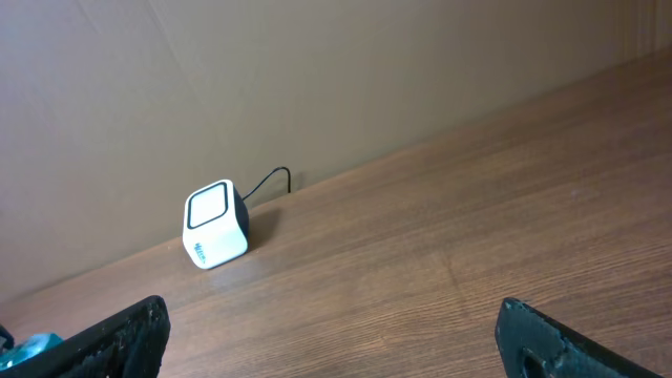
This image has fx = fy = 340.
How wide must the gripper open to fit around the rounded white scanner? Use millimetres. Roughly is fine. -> The rounded white scanner: about 103 millimeters.
